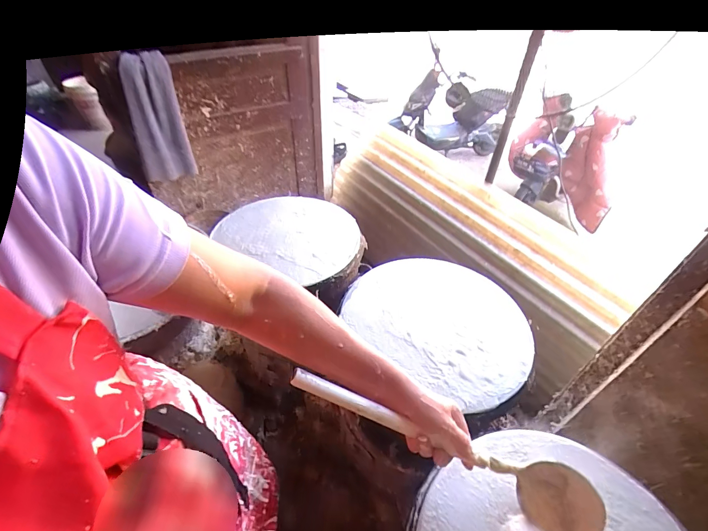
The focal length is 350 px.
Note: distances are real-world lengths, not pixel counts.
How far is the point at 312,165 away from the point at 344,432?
1.82m

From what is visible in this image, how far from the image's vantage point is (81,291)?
225 mm

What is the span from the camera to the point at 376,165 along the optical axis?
2.58 metres

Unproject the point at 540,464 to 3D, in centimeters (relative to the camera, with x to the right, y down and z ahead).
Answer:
(24.5, 26.1, 45.7)

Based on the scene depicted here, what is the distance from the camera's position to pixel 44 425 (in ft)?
0.66

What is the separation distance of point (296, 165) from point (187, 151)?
0.78 meters

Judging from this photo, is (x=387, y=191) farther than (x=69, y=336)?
Yes

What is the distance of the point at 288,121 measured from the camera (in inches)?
84.92

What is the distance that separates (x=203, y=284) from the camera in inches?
12.21

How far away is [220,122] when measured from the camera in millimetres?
1732

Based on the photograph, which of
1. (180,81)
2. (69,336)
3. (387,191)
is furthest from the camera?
(387,191)

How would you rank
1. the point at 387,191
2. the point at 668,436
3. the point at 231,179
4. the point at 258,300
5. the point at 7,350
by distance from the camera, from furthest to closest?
the point at 387,191
the point at 231,179
the point at 668,436
the point at 258,300
the point at 7,350

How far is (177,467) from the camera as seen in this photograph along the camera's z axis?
39.2 centimetres

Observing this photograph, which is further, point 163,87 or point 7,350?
point 163,87

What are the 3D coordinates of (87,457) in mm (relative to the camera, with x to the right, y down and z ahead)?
(-167, 120, 219)

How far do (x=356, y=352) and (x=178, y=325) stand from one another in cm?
76.2

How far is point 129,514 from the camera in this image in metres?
0.33

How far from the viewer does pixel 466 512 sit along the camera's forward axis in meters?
0.46

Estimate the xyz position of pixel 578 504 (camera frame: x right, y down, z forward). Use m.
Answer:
(0.284, 0.302, 0.443)

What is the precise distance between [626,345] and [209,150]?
1781 mm

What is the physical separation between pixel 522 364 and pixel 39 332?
2.266 feet

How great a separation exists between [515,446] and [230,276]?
489 mm

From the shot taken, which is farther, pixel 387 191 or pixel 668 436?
pixel 387 191
